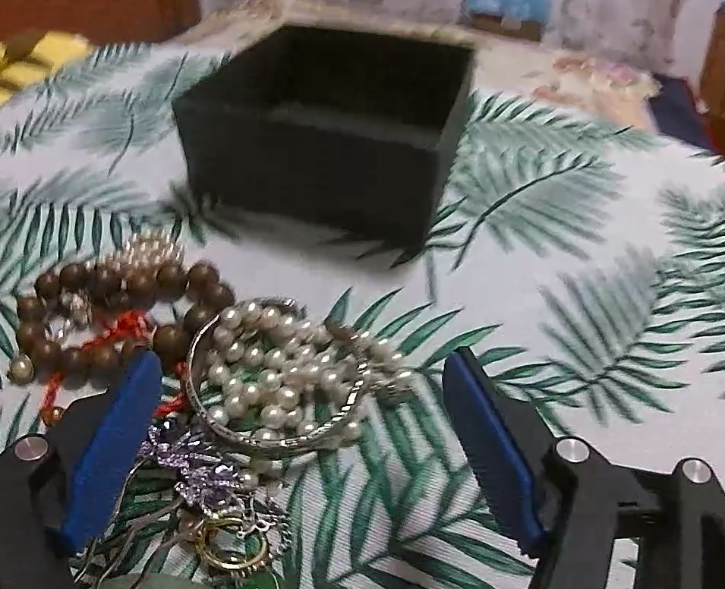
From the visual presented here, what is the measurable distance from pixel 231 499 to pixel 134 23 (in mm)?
1323

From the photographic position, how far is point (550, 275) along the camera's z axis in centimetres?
20.6

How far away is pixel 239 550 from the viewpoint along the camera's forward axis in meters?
0.126

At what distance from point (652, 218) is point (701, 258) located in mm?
40

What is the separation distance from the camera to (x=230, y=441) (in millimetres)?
140

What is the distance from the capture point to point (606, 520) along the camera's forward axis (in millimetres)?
60

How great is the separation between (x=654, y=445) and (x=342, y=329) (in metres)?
0.134

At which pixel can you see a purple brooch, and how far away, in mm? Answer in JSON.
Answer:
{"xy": [201, 470], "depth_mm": 127}

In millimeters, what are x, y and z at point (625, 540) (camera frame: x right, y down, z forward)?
(94, 88, 128)

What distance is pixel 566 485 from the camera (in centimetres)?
7.2

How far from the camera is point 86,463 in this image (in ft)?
0.220

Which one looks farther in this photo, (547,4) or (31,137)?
(547,4)

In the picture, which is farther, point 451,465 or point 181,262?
point 181,262

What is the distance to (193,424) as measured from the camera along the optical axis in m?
0.144

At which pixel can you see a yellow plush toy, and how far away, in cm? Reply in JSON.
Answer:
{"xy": [0, 80], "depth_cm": 50.2}

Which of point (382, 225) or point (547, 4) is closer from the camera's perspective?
point (382, 225)

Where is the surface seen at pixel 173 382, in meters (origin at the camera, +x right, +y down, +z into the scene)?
(-0.070, 0.035, 0.164)

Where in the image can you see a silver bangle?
(290,380)

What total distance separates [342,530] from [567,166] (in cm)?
23.9

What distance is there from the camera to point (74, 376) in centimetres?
15.8
